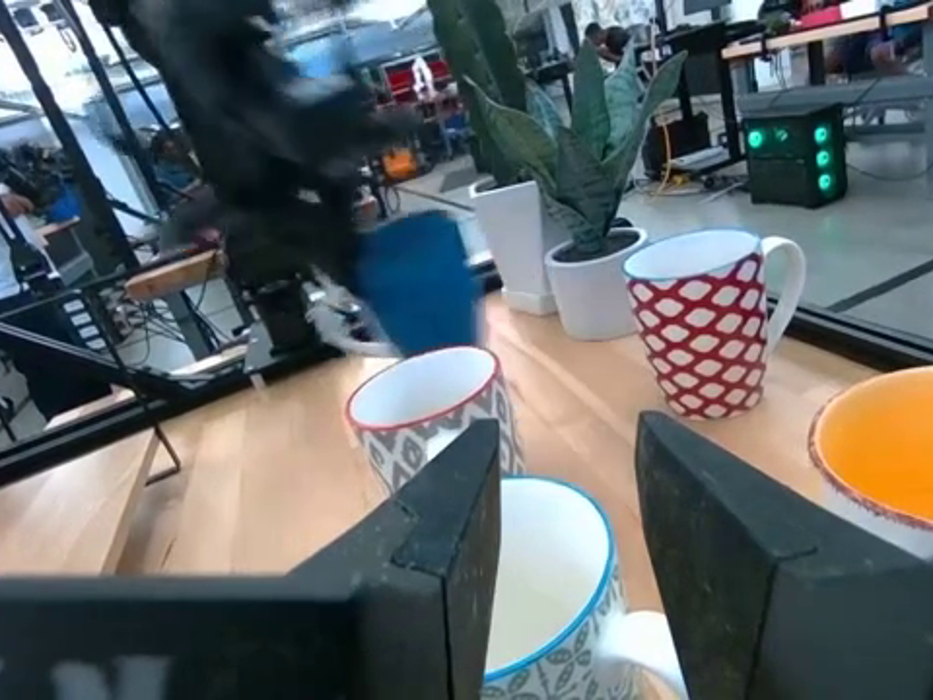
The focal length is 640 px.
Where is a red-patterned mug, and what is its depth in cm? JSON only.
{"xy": [710, 333], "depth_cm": 37.2}
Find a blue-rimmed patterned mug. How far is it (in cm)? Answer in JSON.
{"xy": [572, 648], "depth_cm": 16.1}
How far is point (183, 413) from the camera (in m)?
0.704
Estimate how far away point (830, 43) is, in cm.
337.0
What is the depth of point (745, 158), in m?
3.860
